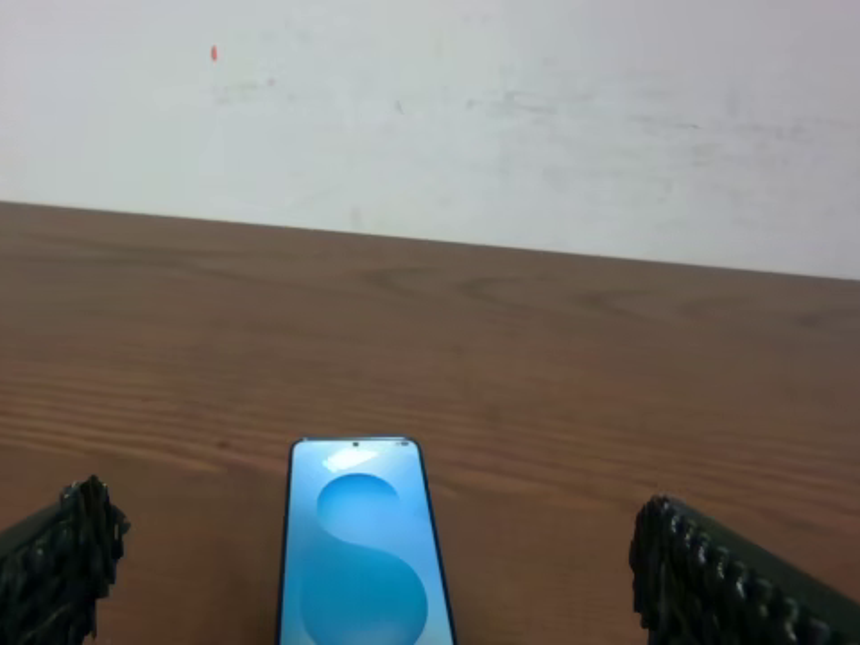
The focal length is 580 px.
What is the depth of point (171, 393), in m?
0.378
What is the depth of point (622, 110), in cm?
54.1
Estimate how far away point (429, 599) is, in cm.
25.7
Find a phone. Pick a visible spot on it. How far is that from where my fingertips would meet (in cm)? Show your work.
Where the fingertips would meet: pixel (370, 529), depth ≈ 9.5 cm
Phone: pixel (364, 583), depth ≈ 26.1 cm
Ahead = object depth − fingertip depth = 26.1 − 9.5 = 16.6 cm
Right of the fingertips ≈ -0.4 cm
Down from the fingertips ≈ 8.3 cm
Straight-line distance = √(ahead² + right² + down²) = √(16.6² + (-0.4)² + 8.3²) = 18.6 cm
